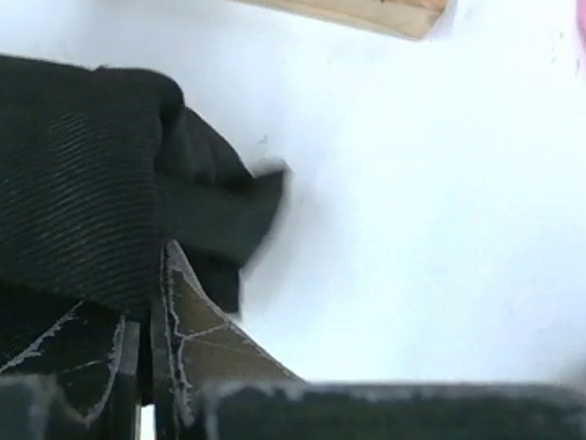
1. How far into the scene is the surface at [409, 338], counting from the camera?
around 0.526m
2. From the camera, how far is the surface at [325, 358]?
around 0.513m
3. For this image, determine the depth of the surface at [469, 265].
around 0.543m
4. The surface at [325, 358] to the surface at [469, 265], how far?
around 0.126m
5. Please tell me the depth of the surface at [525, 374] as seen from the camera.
around 0.537m
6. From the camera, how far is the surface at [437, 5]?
around 0.518m
